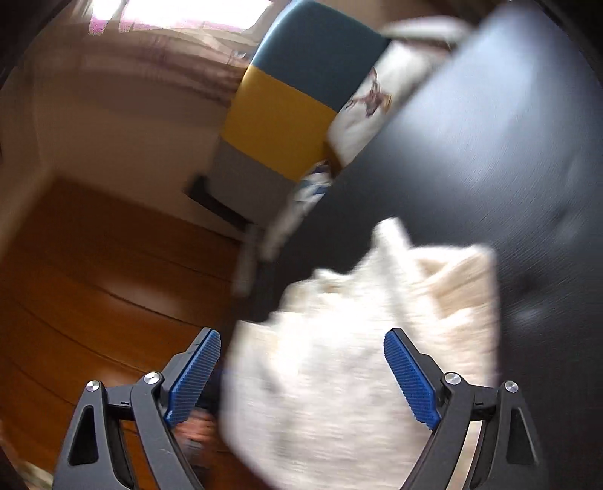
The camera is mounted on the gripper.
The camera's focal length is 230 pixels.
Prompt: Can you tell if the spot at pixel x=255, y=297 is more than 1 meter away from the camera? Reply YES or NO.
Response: NO

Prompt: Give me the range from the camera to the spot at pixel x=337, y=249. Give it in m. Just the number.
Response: 0.34

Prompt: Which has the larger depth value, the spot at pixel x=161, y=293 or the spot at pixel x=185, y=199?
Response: spot at pixel x=185, y=199

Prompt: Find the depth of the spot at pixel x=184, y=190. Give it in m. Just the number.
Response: 1.49

